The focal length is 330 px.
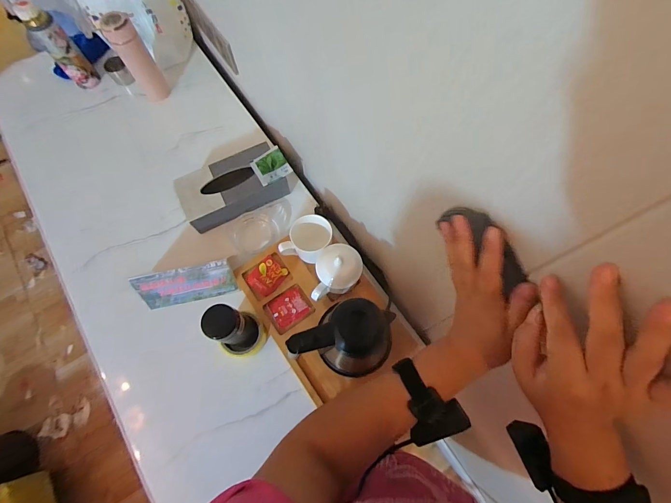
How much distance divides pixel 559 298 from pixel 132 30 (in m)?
1.049

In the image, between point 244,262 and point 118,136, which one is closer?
point 244,262

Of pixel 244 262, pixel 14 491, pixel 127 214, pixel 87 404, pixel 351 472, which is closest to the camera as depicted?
pixel 351 472

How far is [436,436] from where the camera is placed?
1.284 feet

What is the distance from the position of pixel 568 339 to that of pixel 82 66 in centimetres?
123.8

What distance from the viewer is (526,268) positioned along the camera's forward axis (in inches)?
12.62

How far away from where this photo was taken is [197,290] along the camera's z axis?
0.722 meters

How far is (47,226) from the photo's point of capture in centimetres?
79.3

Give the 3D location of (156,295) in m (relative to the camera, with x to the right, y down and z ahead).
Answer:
(-0.390, 0.096, 0.708)

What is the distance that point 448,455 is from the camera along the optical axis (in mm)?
1271

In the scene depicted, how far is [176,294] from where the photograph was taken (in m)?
0.725

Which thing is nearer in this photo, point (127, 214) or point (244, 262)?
point (244, 262)

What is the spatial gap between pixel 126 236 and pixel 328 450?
0.964m

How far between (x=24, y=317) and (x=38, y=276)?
0.223m

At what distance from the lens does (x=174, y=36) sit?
0.967m

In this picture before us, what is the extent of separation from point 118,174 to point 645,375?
1.168m

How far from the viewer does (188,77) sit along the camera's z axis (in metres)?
0.982

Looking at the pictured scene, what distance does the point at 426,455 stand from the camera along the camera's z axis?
4.227 ft

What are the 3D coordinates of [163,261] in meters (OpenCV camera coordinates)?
(-0.434, 0.026, 0.822)

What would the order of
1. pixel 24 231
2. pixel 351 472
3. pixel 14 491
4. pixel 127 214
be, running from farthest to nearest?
pixel 24 231 → pixel 14 491 → pixel 127 214 → pixel 351 472

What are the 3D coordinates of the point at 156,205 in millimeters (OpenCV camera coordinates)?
(-591, -152, 1077)

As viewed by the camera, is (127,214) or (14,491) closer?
(127,214)

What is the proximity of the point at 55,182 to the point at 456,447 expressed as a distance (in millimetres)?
1590
